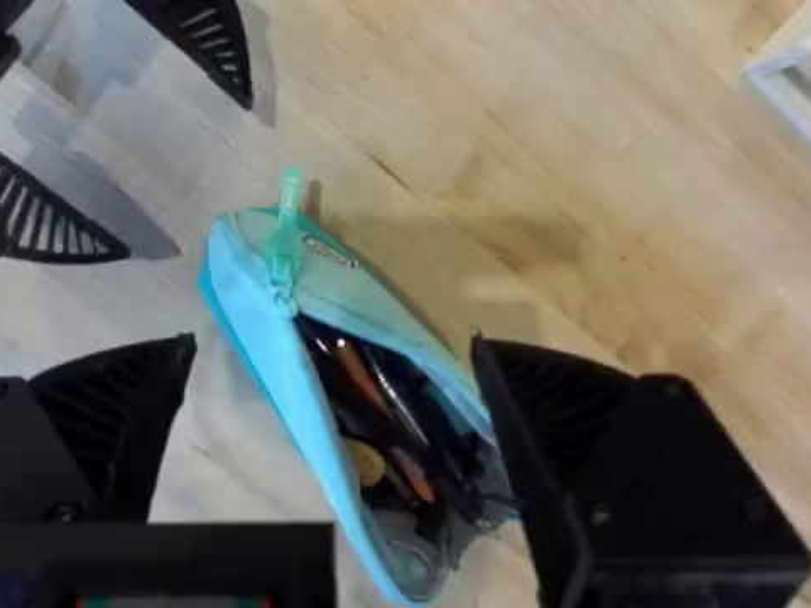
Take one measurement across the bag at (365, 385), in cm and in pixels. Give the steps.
Real size ~ 22.2 cm
Opposite edges: (259, 208), (463, 548)
Apparent size = sqrt((463 - 259)**2 + (548 - 208)**2) = 397 px
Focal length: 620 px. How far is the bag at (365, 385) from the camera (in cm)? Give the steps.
Distance from the camera = focal length * real size / apparent size = 620 * 22.2 / 397 = 34.7 cm
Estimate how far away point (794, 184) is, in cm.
37.9
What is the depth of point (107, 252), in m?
0.298
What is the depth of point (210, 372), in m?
0.386
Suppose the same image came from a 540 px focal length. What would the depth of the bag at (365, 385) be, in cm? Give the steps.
Distance from the camera = focal length * real size / apparent size = 540 * 22.2 / 397 = 30.2 cm
